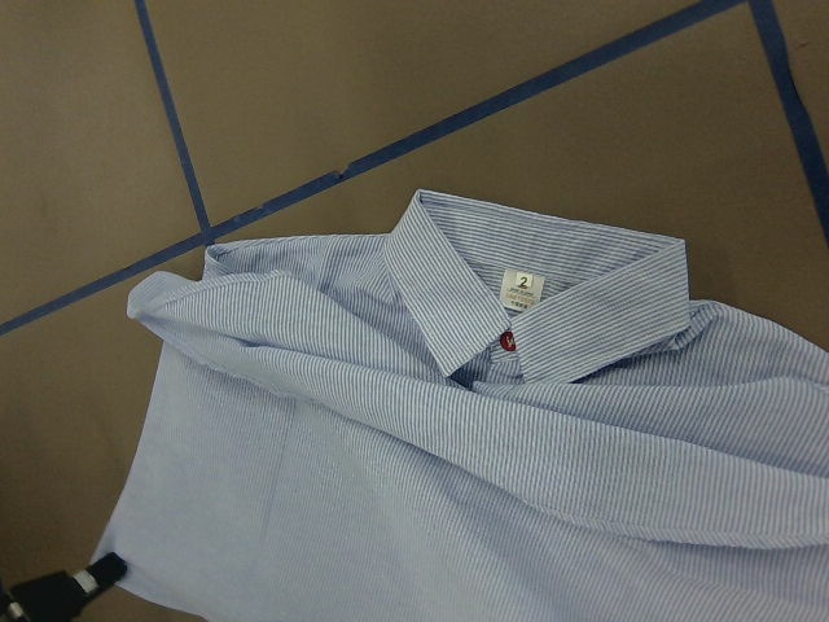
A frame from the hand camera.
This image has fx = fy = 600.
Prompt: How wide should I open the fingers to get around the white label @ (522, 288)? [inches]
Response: 0.9 inches.

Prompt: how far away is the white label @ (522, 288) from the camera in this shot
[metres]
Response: 0.349 metres.

